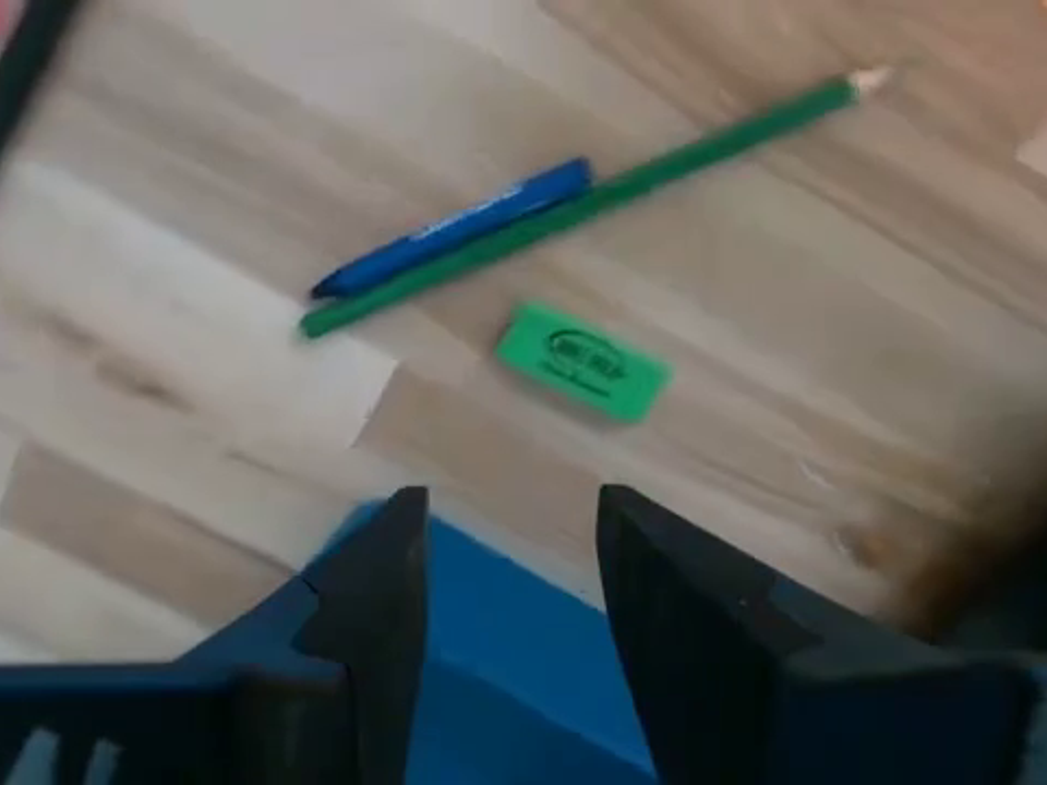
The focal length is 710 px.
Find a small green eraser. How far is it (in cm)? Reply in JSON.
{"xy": [555, 347], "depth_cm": 20.8}
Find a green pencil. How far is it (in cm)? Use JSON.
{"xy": [849, 88], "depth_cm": 17.7}
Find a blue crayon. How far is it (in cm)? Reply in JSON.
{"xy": [555, 186], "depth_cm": 19.3}
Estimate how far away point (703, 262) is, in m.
0.199
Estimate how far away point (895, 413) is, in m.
0.209
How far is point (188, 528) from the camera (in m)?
0.249
